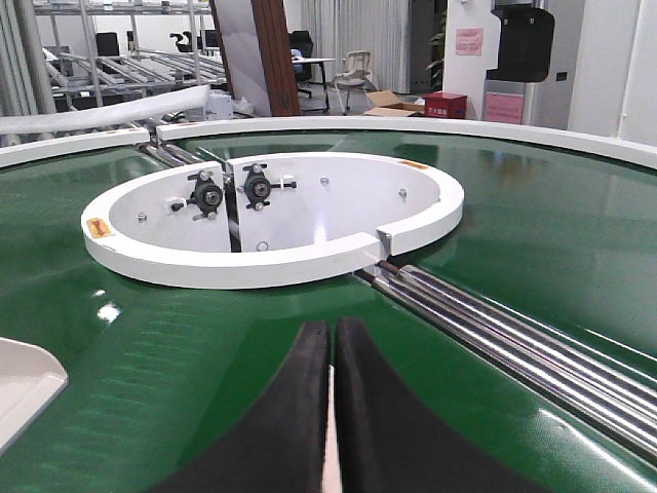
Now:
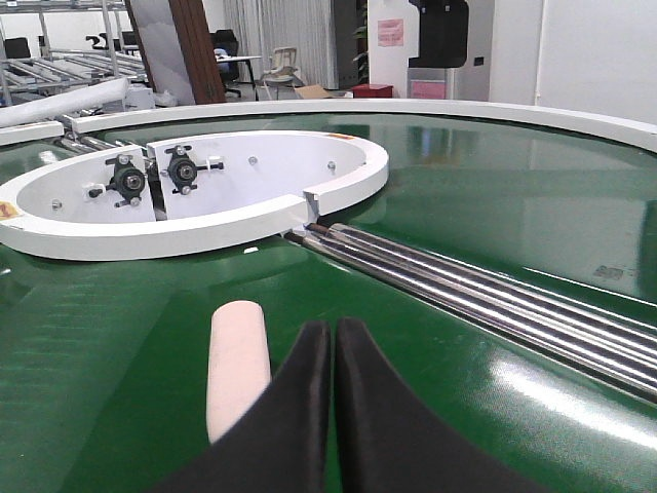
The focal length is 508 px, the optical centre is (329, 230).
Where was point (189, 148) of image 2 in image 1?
[265, 166]
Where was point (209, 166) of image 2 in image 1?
[283, 185]
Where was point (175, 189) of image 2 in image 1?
[248, 204]
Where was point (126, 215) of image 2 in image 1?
[203, 227]
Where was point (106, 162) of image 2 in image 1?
[188, 178]
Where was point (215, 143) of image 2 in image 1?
[290, 162]
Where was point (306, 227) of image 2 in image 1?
[376, 264]
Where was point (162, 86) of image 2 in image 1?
[240, 93]
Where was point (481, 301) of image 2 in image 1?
[558, 374]
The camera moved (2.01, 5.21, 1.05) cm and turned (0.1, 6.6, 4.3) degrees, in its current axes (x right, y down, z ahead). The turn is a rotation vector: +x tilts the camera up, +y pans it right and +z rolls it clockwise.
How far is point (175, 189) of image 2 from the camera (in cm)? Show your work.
Match in image 1: (248, 204)
Lens distortion: small
Without the rotation = (248, 204) rotated by (-0.1, -6.6, -4.3) degrees = (185, 213)
Disparity in y = 213 - 189 = 24 px
Pixels from centre = 213 - 230 = -17 px
Depth = (focal length * move down - pixels from centre * move ahead) / disparity = (508 * 5.21 - (-17) * 1.05) / 24 = (2646.68 - (-17.85)) / 24 = 2664.53 / 24 = 111.0 cm
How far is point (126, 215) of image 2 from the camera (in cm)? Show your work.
Match in image 1: (203, 227)
Lens distortion: small
Without the rotation = (203, 227) rotated by (-0.1, -6.6, -4.3) degrees = (139, 240)
Disparity in y = 240 - 215 = 25 px
Pixels from centre = 240 - 230 = 10 px
Depth = (focal length * move down - pixels from centre * move ahead) / disparity = (508 * 5.21 - 10 * 1.05) / 25 = (2646.68 - 10.5) / 25 = 2636.18 / 25 = 105.4 cm
